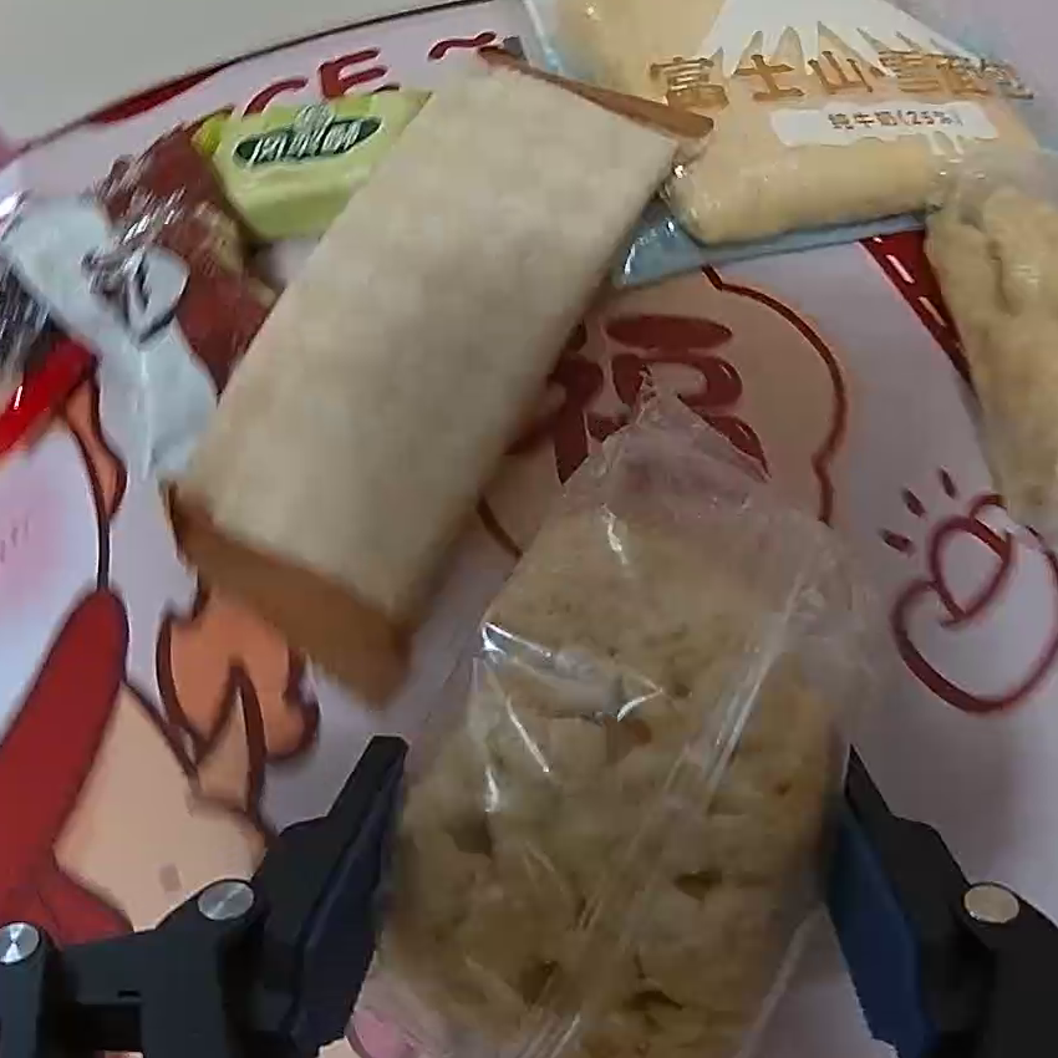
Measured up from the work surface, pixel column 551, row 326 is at 0.021 m.
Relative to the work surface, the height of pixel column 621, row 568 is 0.034 m.
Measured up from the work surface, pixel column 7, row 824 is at 0.000 m.
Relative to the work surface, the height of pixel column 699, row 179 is 0.019 m.
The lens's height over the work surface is 0.135 m.
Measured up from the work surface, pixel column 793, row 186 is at 0.018 m.
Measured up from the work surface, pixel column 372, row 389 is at 0.020 m.
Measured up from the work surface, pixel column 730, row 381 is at 0.000 m.
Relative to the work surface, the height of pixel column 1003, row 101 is 0.024 m.
